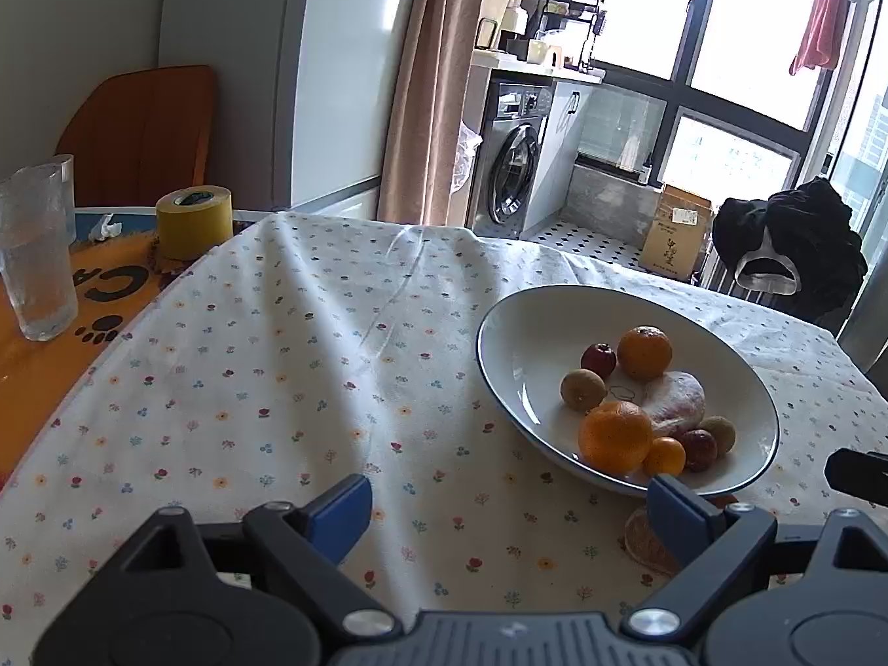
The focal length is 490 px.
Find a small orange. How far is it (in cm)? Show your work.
Position in the image: (646, 351)
Endpoints: (618, 362), (670, 344)
Span in the image = √((670 - 618)² + (362 - 344)²) = 55 px
Actual span ≈ 4.0 cm
Depth = focal length · actual span / span in the image = 490 · 4.0 / 55 = 35.6 cm
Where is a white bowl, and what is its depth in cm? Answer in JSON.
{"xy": [533, 337], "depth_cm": 34.1}
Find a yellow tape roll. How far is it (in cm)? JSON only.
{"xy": [194, 219], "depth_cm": 36.4}
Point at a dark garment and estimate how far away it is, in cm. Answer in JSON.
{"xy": [805, 219], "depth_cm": 104.0}
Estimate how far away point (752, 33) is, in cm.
193.9
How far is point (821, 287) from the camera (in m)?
1.041
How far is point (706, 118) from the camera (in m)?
2.322
